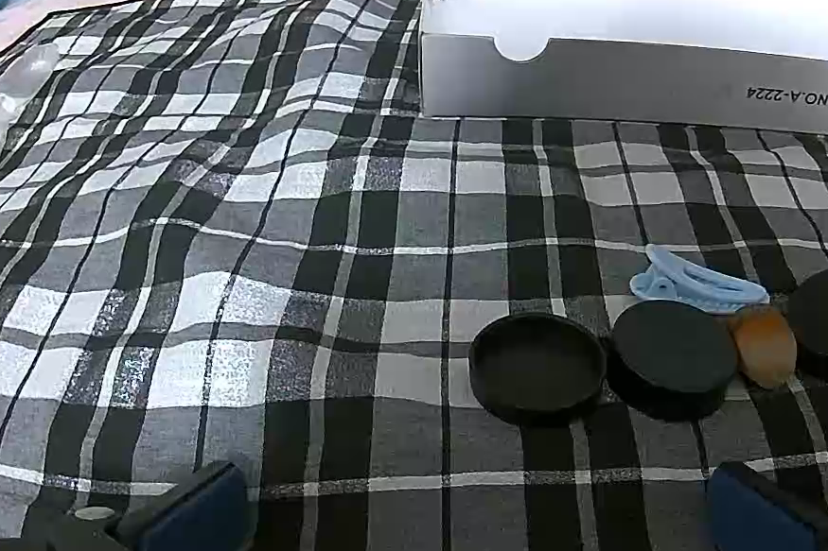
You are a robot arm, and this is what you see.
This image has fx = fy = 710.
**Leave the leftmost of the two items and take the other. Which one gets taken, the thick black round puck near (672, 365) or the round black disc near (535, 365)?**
The thick black round puck

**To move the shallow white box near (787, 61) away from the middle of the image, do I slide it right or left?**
Right

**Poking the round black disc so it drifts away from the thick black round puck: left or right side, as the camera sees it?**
Right

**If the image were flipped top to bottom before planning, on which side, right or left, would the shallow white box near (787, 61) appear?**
Right

